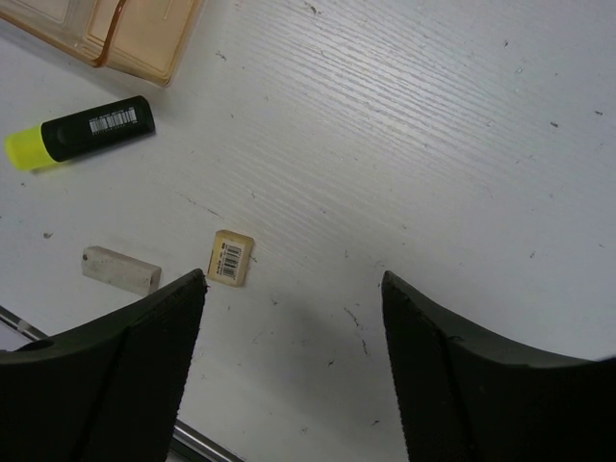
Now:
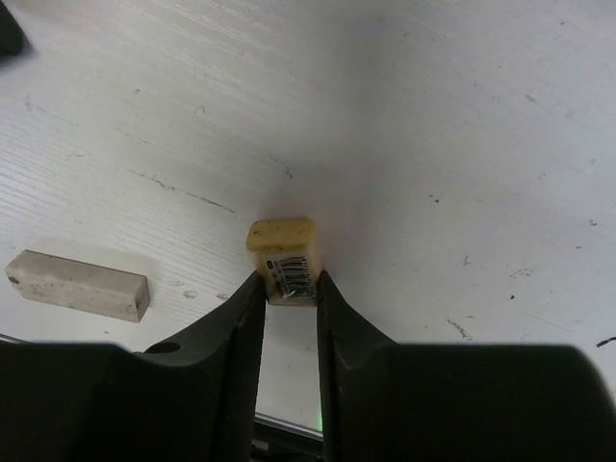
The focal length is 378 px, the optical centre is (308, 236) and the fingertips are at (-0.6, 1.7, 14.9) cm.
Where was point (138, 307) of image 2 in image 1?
[151, 283]
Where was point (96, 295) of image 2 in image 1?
[129, 270]
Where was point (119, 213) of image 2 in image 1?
[161, 218]
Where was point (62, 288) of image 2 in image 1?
[110, 264]
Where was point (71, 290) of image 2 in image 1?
[115, 265]
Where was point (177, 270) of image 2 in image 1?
[180, 261]
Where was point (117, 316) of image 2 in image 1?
[136, 290]
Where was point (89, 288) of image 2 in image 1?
[127, 264]
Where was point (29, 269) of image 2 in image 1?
[97, 250]
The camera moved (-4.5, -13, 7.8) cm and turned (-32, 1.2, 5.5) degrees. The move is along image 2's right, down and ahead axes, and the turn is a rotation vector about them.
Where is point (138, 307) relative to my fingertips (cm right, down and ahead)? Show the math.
Match in image 1: (151, 283)
Lens distortion: small
Without the rotation = (151, 283) rotated by (32, -1.2, -5.5) degrees = (123, 78)
Shift in y = 78 - 307 = -229 px
Pixels from centre = 78 - 236 = -158 px
Depth = (focal length * move down - pixels from centre * move ahead) / shift = (378 * (-13) - (-158) * 7.8) / (-229) = (-4914 - (-1232.4)) / (-229) = -3681.6 / (-229) = 16.1 cm
Right of the camera = (x - centre x) * depth / focal length = (138 - 308) * 16.1 / 378 = -7.2 cm
Down from the camera = (y - centre y) * depth / focal length = (307 - 236) * 16.1 / 378 = 3.0 cm
Offset = (right, down, depth) - fingertips = (-7.2, 3.0, 16.1) - (-0.6, 1.7, 14.9) = (-6.6, 1.3, 1.2) cm
Is that point where the fingertips would close? no
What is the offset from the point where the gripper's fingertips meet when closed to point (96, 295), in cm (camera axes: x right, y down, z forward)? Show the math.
Match in image 1: (129, 270)
Lens distortion: small
Without the rotation = (129, 270) rotated by (32, -1.2, -5.5) degrees = (94, 65)
Shift in y = 65 - 295 = -230 px
Pixels from centre = 65 - 236 = -171 px
Depth = (focal length * move down - pixels from centre * move ahead) / shift = (378 * (-13) - (-171) * 7.8) / (-230) = (-4914 - (-1333.8)) / (-230) = -3580.2 / (-230) = 15.6 cm
Right of the camera = (x - centre x) * depth / focal length = (96 - 308) * 15.6 / 378 = -8.7 cm
Down from the camera = (y - centre y) * depth / focal length = (295 - 236) * 15.6 / 378 = 2.4 cm
Offset = (right, down, depth) - fingertips = (-8.7, 2.4, 15.6) - (-0.6, 1.7, 14.9) = (-8.1, 0.7, 0.7) cm
Is that point where the fingertips would close? no
